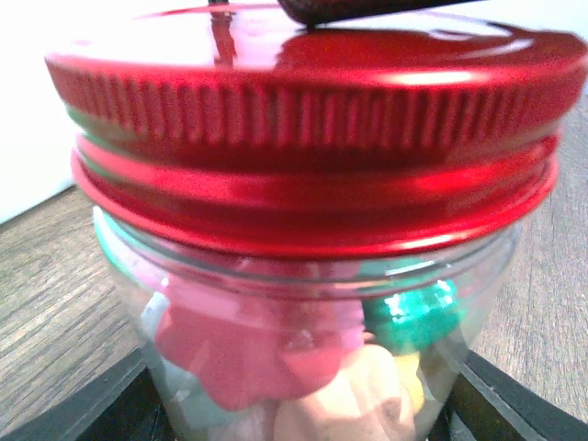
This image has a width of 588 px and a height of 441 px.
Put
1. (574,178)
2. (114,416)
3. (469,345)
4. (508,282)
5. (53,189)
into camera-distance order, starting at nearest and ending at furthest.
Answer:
(114,416), (469,345), (508,282), (53,189), (574,178)

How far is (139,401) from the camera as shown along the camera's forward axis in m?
0.072

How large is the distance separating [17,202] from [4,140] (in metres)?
0.034

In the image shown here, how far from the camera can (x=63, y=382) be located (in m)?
0.123

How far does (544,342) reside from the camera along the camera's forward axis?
144mm

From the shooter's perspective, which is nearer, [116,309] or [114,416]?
[114,416]

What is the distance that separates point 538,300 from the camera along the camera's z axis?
0.530 ft

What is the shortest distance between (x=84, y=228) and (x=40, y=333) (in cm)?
6.9

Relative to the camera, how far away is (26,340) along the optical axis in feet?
0.449

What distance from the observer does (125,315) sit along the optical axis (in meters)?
0.147

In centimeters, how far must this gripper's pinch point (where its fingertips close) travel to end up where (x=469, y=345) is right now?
8.3

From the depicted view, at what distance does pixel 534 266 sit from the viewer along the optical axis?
0.179 metres

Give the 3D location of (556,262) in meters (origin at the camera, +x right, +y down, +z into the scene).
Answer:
(0.132, 0.020, 0.182)

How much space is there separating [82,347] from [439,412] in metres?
0.126

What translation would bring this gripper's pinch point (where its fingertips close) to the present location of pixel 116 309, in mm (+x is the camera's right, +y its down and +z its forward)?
(-77, 1, 55)

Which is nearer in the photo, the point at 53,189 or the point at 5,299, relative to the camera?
the point at 5,299

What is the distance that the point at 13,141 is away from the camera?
0.635ft

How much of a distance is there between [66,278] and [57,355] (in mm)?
43

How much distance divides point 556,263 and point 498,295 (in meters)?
0.046

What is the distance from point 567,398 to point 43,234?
0.244m

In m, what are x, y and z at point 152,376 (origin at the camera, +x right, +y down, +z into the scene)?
(-0.031, 0.033, 0.077)

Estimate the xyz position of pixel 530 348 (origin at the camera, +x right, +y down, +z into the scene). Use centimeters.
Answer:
(9.3, 5.0, 14.2)

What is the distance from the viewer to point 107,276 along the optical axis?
0.544ft

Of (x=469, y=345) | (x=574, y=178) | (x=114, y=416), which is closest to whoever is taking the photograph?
(x=114, y=416)

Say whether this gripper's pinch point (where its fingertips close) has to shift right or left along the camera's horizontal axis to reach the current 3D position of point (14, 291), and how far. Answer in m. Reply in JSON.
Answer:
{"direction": "left", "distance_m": 0.126}

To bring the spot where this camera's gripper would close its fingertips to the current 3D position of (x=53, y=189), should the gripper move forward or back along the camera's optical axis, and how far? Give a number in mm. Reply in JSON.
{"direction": "forward", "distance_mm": 120}

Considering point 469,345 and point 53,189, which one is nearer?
point 469,345
